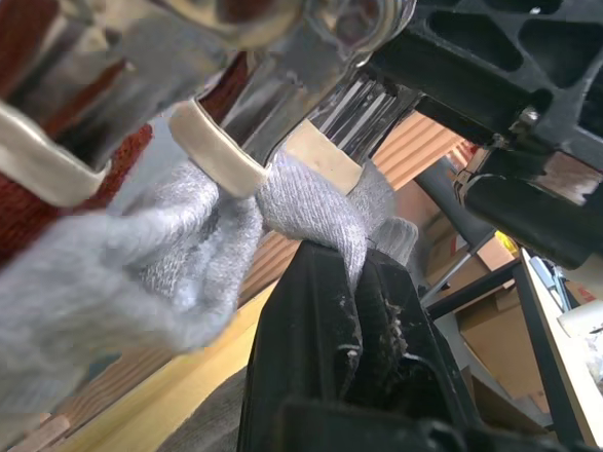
the surface at (119, 92) range from camera = 68 millimeters
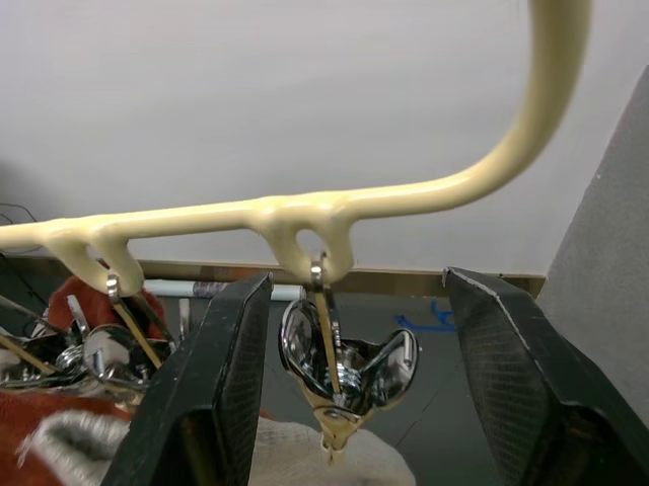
the surface at (246, 428) range from camera = 74 millimeters
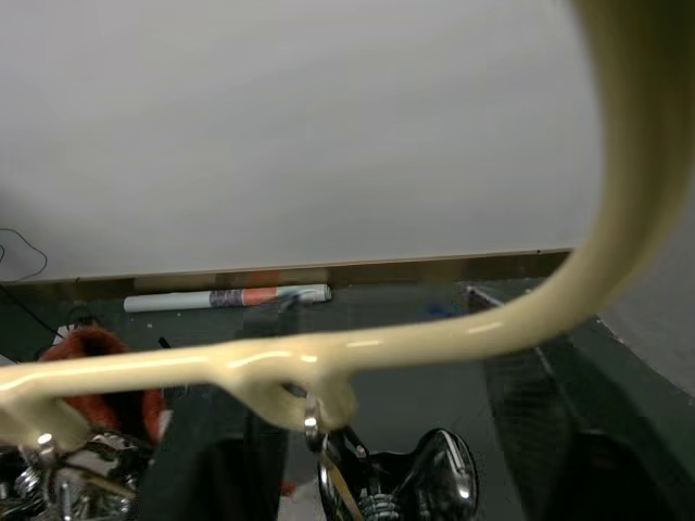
the surface at (636, 182) range from camera = 113 millimeters
